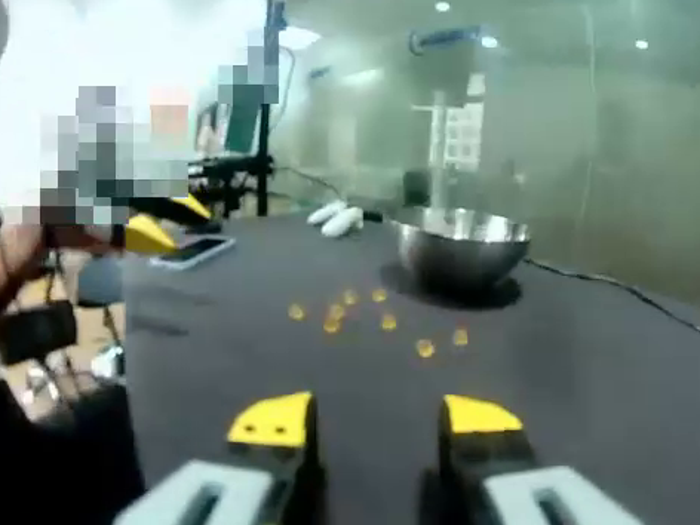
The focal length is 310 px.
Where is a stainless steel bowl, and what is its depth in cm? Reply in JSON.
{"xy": [457, 248], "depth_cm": 32.3}
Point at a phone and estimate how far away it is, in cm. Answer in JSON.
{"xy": [209, 245], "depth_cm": 50.9}
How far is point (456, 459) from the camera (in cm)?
7.0
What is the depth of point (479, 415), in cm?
9.0
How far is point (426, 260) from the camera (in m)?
0.352
